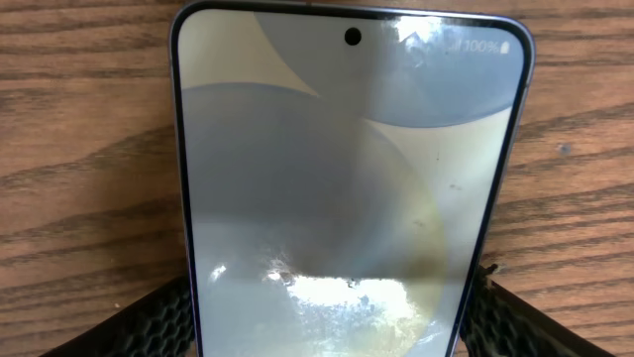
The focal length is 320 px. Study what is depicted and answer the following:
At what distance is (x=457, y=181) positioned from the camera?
0.07 meters

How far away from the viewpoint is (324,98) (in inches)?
2.68

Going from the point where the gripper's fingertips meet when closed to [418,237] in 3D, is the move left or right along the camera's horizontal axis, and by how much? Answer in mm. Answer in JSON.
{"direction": "right", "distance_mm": 26}

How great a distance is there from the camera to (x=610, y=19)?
7.1 cm

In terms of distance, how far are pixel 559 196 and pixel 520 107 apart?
33 millimetres

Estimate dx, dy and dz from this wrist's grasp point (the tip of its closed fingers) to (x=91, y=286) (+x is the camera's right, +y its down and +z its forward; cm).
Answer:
(-6.8, -0.1, 0.1)

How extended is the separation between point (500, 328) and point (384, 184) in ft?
0.14

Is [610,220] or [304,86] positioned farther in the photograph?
[610,220]

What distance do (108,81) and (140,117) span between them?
0.034ft

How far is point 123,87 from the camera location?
0.250 feet

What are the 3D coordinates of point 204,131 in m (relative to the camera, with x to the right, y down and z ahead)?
(-0.025, -0.010, 0.071)

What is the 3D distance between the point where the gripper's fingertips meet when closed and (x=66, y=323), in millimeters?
80

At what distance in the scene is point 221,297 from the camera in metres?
0.09

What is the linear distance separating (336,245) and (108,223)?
64mm

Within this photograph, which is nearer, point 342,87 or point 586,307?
point 342,87

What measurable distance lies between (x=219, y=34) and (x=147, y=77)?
2.4cm

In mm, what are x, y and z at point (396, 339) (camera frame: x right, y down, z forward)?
(22, 46, 91)

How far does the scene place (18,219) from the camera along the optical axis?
0.09 metres

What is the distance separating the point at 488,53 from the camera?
0.07 meters

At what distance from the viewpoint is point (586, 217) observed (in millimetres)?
88

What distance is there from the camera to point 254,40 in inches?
2.53

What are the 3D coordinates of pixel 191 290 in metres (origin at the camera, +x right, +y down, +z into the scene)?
(-0.034, 0.030, 0.086)

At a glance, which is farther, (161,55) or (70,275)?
(70,275)
